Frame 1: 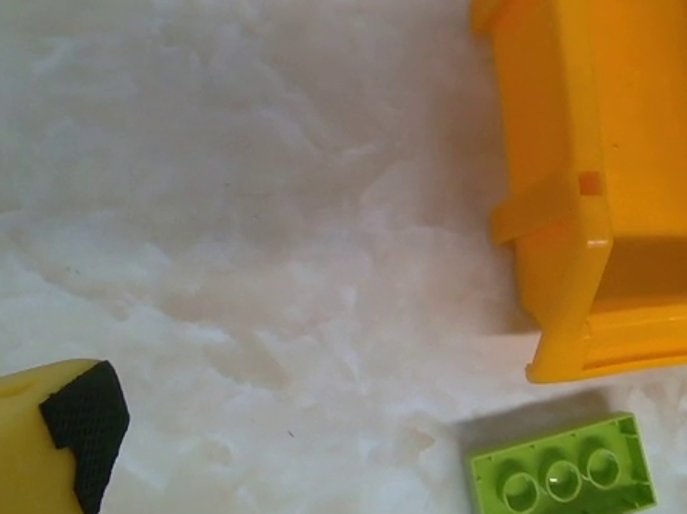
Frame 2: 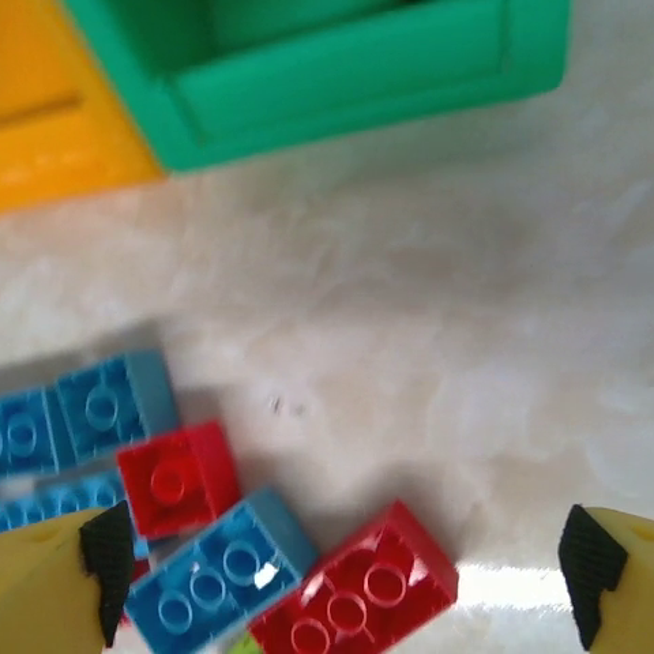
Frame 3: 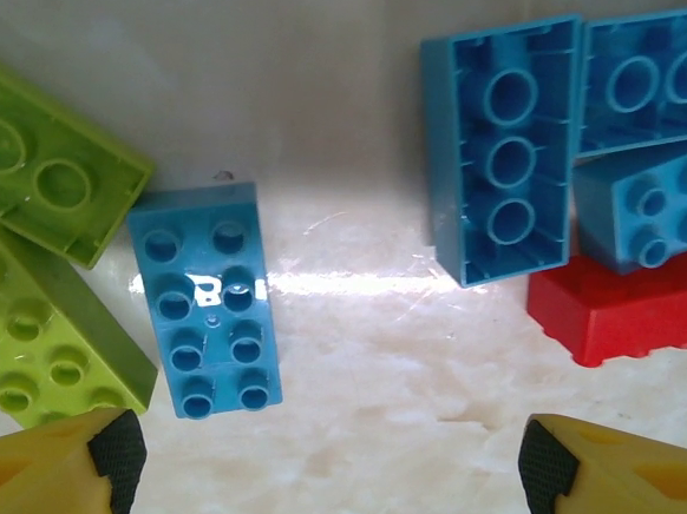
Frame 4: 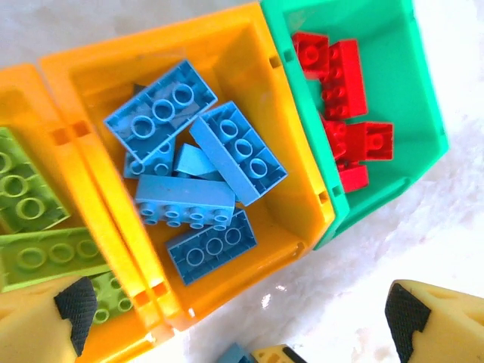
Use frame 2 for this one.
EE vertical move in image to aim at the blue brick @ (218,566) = Down
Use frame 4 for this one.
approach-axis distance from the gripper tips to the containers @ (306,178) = 100 millimetres
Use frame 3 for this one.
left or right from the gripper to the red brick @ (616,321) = Right
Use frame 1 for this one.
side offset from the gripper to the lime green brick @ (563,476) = 51 millimetres to the right
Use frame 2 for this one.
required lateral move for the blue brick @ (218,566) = Left
